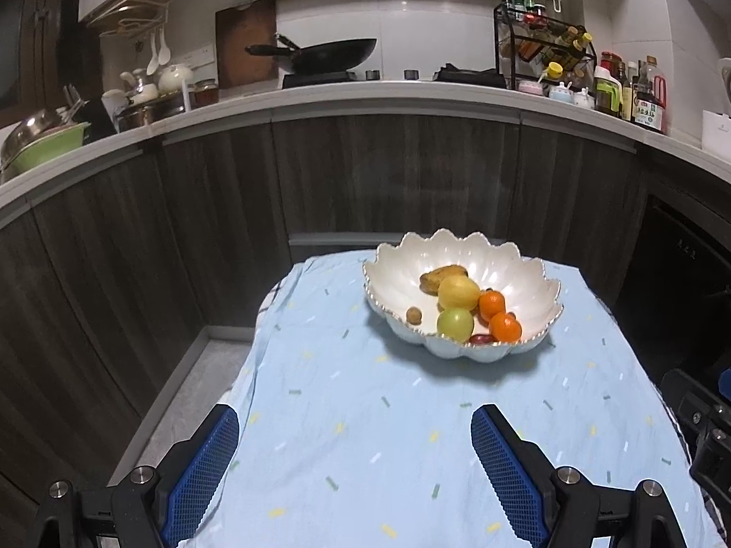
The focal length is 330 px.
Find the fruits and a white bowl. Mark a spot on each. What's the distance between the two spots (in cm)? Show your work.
Fruits: at (465, 312), depth ≈ 39.2 cm
White bowl: at (531, 280), depth ≈ 45.4 cm
Gap across the image ≈ 14.4 cm
Depth gap = 45.4 - 39.2 = 6.2 cm
Total distance = sqrt(gap across the image^2 + depth gap^2) = sqrt(14.4^2 + 6.2^2) = 15.7 cm
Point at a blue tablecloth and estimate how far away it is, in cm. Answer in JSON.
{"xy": [412, 463], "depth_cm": 28.8}
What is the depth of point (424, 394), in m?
0.36
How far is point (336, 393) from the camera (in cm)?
36.2
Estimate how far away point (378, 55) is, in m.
0.93
